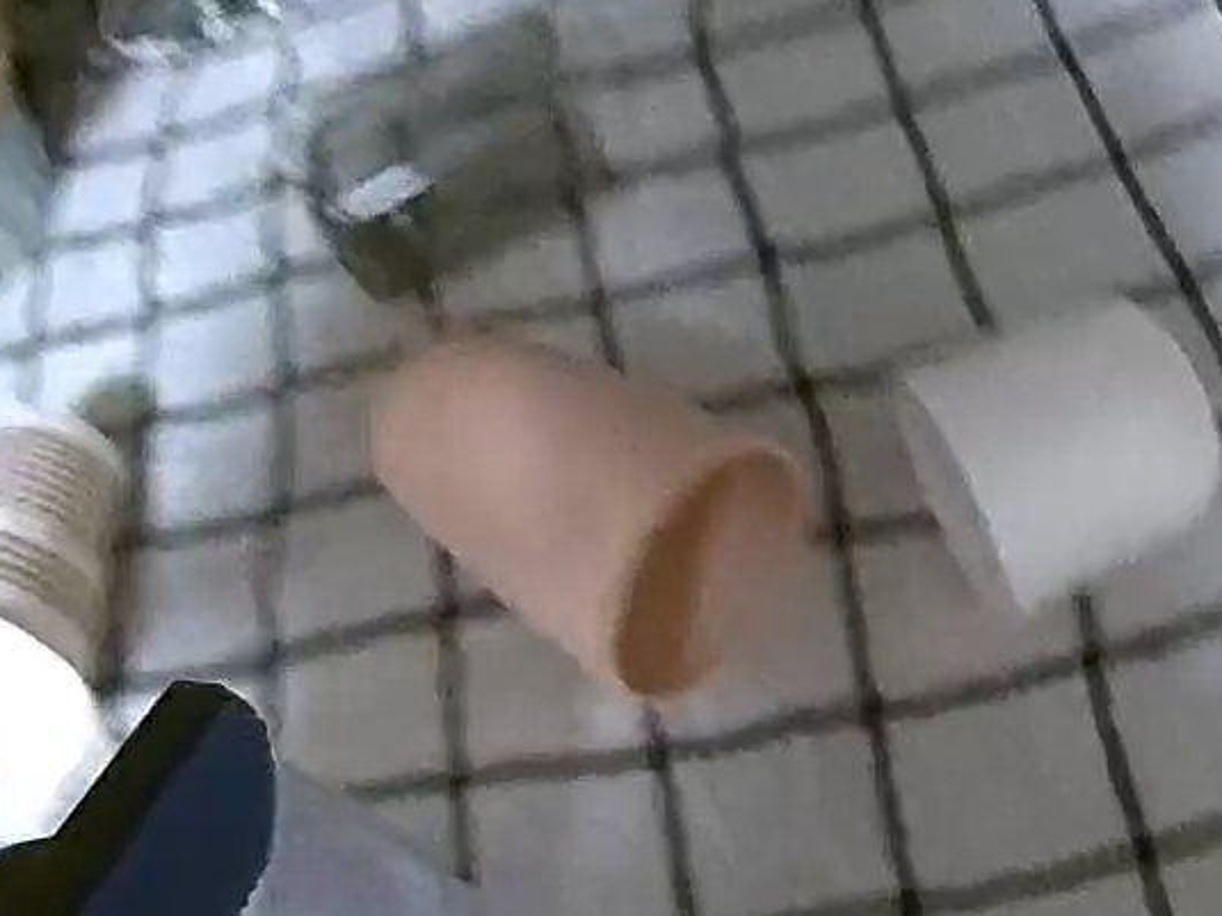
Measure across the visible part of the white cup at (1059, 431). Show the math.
Actual size: about 6.2 cm
Edge pixels: (1021, 332), (1113, 570)
Size in the image = sqrt((1113 - 1021)^2 + (570 - 332)^2) = 255 px
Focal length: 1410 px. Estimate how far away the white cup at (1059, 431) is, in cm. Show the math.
Distance from the camera = focal length * actual size / size in the image = 1410 * 6.2 / 255 = 34.3 cm
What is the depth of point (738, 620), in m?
0.376
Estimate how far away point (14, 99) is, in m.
0.544
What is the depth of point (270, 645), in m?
0.408
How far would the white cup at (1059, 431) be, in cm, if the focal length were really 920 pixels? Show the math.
Distance from the camera = focal length * actual size / size in the image = 920 * 6.2 / 255 = 22.4 cm
